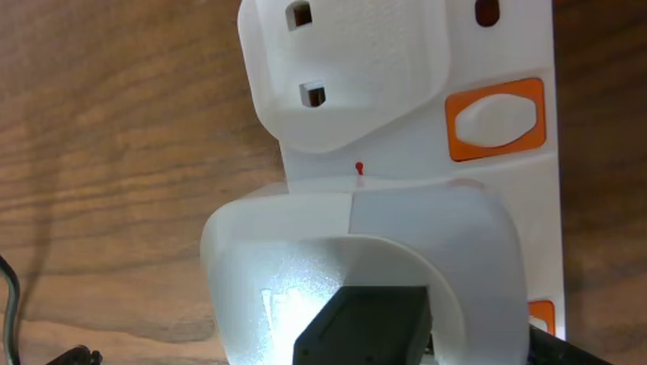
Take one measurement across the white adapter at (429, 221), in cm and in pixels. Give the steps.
True span ≈ 8.2 cm
Opposite edges: (209, 221), (559, 221)
Apparent span = 559 - 209 = 350 px
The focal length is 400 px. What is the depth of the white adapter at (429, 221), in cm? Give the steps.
Distance = focal length · true span / apparent span = 400 · 8.2 / 350 = 9.4 cm
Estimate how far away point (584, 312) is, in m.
0.114
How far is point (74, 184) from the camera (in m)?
0.176
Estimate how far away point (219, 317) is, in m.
0.094
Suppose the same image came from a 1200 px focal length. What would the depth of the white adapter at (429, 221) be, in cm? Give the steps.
Distance = focal length · true span / apparent span = 1200 · 8.2 / 350 = 28.1 cm
